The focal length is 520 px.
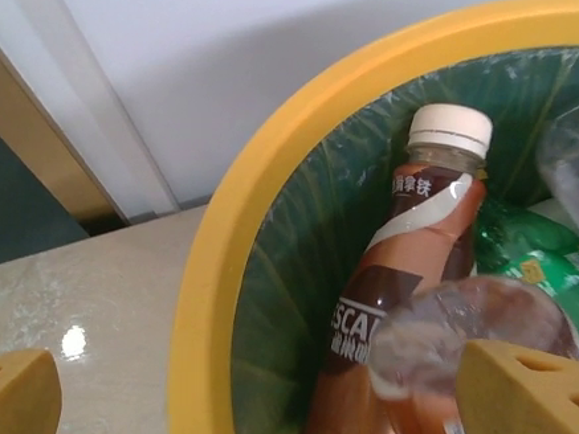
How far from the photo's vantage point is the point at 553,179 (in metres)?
0.214

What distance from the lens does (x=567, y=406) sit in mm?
71

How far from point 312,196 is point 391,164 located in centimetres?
4.7

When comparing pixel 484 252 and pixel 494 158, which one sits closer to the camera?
pixel 484 252

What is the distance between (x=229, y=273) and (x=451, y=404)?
3.01 inches

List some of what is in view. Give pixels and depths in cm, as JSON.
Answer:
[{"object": "brown coffee bottle", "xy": [414, 249], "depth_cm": 20.3}, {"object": "orange-brown bottle", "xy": [473, 328], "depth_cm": 16.1}]

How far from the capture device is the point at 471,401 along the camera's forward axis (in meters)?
0.093

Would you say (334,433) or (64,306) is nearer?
(334,433)

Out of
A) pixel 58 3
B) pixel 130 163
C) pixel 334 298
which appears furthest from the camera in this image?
pixel 130 163

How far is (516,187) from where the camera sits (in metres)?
0.273

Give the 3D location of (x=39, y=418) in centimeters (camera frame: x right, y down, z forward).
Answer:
(-4.3, 3.5, 8.8)

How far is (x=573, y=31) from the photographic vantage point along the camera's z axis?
8.33 inches

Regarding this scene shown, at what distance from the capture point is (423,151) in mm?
217

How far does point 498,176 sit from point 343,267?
92 mm

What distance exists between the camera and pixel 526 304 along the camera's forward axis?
0.157m

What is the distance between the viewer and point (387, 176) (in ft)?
0.794

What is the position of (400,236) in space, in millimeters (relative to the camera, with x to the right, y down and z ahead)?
(43, 7, 208)

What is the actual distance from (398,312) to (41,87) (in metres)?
0.365
